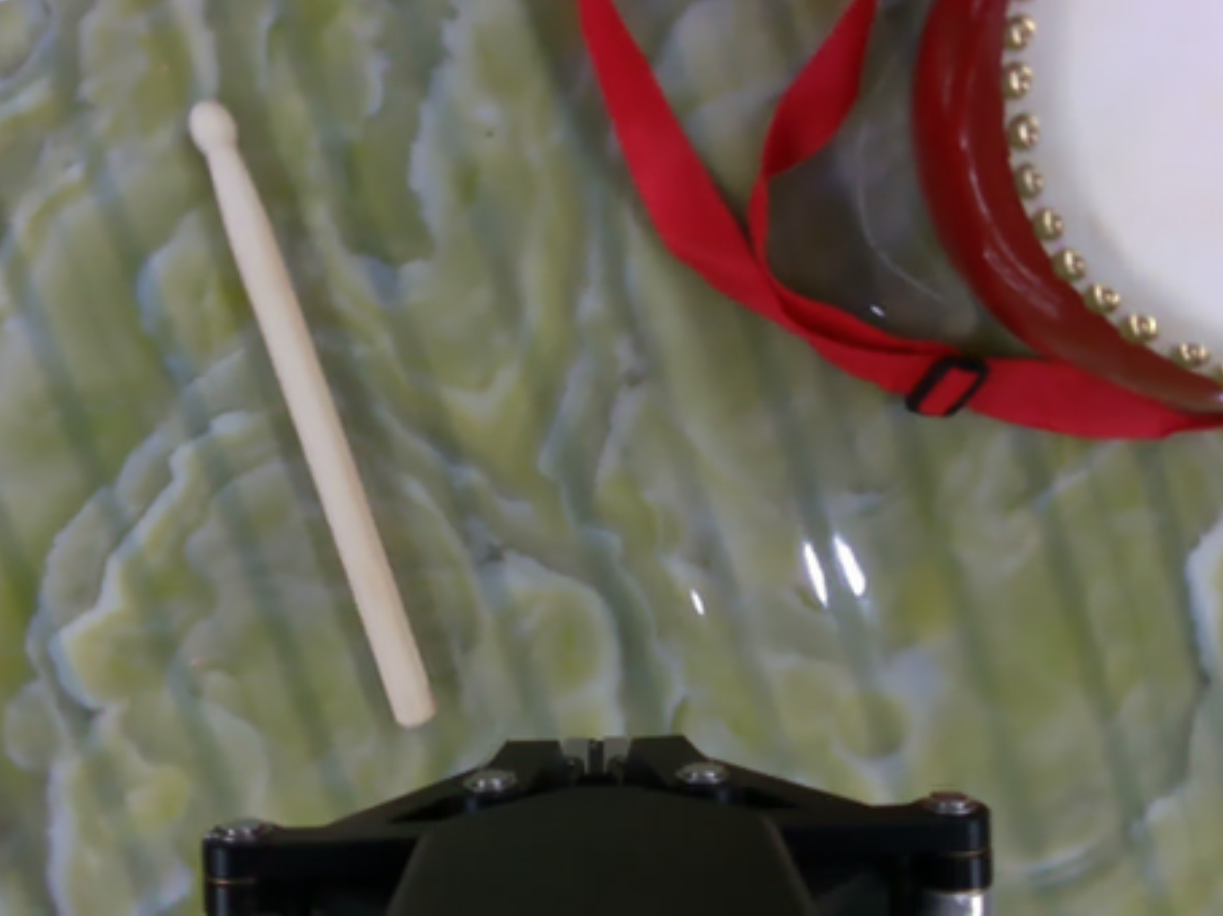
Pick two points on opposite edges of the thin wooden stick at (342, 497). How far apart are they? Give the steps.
Physical size ≈ 22.8 cm
Edge pixels: (206, 104), (421, 722)
Size in pixels = √((421 - 206)² + (722 - 104)²) = 654 px
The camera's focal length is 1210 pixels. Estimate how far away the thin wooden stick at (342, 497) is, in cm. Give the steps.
Distance = focal length · physical size / size in pixels = 1210 · 22.8 / 654 = 42.2 cm
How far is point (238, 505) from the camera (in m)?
0.441
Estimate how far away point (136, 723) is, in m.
0.451
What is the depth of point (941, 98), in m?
0.367
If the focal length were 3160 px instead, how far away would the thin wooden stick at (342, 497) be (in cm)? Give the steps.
Distance = focal length · physical size / size in pixels = 3160 · 22.8 / 654 = 110.2 cm
